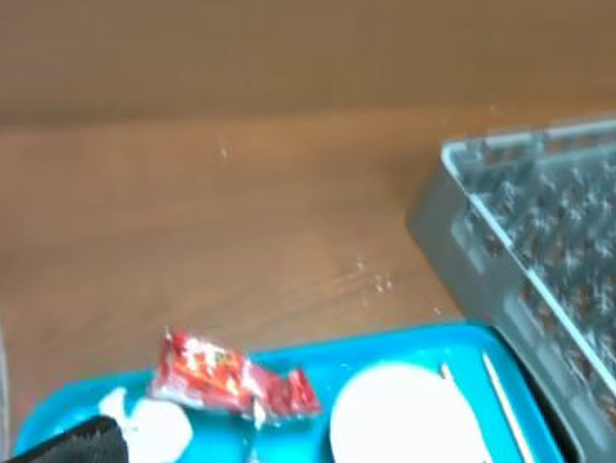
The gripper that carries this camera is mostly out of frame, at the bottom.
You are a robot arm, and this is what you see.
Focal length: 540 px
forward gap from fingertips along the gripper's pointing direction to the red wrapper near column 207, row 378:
26 cm.
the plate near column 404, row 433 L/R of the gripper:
Right.
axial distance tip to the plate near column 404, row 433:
25 cm.
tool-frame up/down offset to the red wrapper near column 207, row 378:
Down 20 cm.
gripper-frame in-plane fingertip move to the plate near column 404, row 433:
Right 1 cm / down 24 cm.
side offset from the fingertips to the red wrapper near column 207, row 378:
Left 14 cm.
